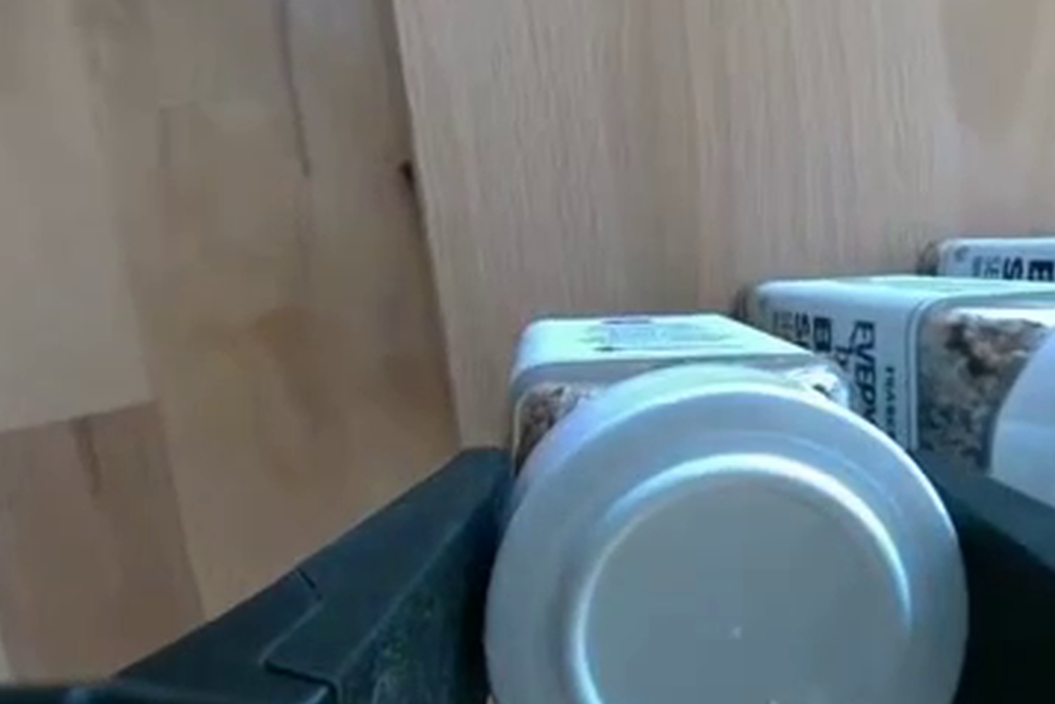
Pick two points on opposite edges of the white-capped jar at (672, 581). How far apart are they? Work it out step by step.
True size ≈ 4.1 cm
Opposite edges: (493, 581), (962, 581)
Size in the image = 962 - 493 = 469 px
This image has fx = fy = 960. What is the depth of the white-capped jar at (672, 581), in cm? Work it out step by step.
Distance from the camera = focal length * true size / size in the image = 960 * 4.1 / 469 = 8.4 cm
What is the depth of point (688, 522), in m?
0.081
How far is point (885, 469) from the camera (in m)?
0.084
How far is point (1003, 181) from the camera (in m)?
0.229
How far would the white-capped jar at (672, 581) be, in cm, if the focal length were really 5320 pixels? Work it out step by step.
Distance from the camera = focal length * true size / size in the image = 5320 * 4.1 / 469 = 46.5 cm
